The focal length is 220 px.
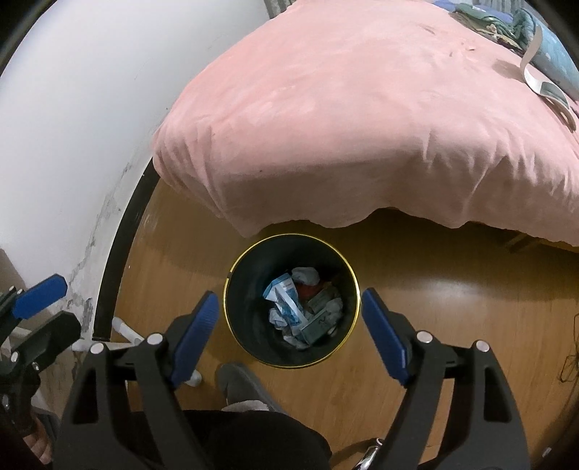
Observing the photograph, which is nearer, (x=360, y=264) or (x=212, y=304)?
(x=212, y=304)

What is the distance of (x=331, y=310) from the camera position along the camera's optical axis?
497 mm

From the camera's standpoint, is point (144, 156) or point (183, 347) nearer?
point (183, 347)

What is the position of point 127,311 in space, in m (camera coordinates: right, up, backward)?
(-0.702, -0.320, -0.730)

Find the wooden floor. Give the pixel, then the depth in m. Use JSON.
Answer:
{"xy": [452, 300], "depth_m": 0.494}

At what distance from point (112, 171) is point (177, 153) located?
673mm

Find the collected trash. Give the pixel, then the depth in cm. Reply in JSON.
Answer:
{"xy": [302, 311], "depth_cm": 50.9}

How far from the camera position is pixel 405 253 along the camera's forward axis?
1.898 ft

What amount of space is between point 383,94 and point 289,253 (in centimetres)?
37.1

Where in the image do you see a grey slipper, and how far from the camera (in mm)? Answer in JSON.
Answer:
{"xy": [240, 383], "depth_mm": 503}

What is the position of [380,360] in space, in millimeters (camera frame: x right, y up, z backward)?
(239, -330, -491)

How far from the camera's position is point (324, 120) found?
0.271 metres

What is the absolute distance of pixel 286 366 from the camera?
1.059ft

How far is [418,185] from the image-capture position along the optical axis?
0.956 ft

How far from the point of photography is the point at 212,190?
377 millimetres

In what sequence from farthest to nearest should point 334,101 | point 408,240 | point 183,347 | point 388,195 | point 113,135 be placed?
1. point 113,135
2. point 408,240
3. point 388,195
4. point 334,101
5. point 183,347

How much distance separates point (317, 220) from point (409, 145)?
0.225 m

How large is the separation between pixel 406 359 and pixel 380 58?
1.790 ft

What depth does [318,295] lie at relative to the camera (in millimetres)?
521

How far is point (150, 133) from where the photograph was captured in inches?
34.15
